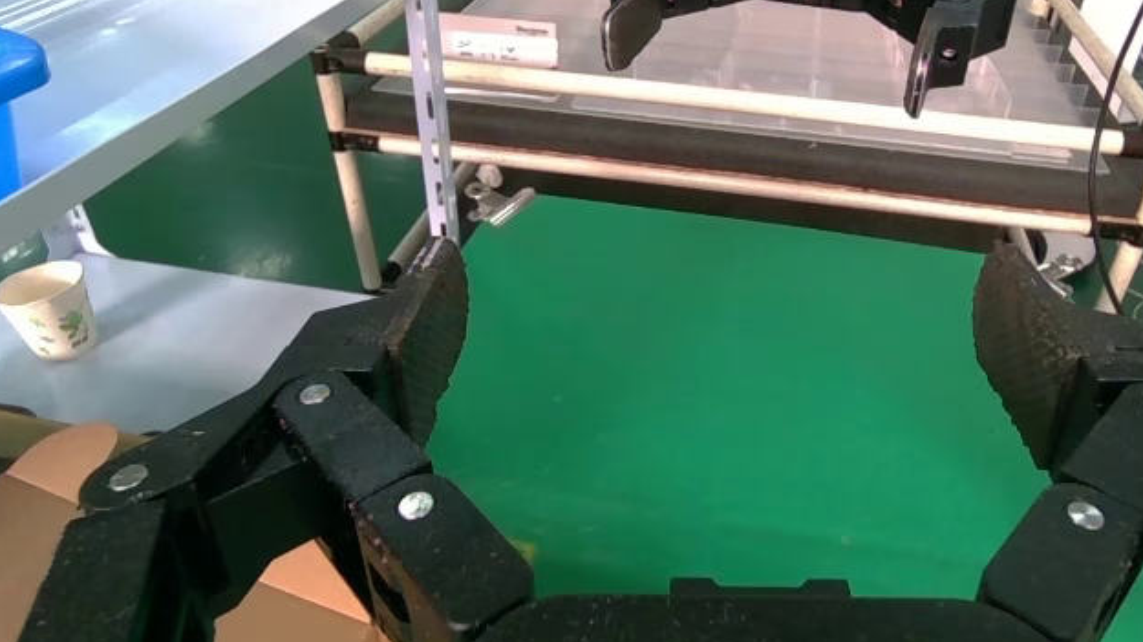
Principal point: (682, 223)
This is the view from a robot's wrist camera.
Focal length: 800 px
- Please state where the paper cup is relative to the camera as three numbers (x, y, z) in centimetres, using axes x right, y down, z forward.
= -60.7, 6.8, 74.8
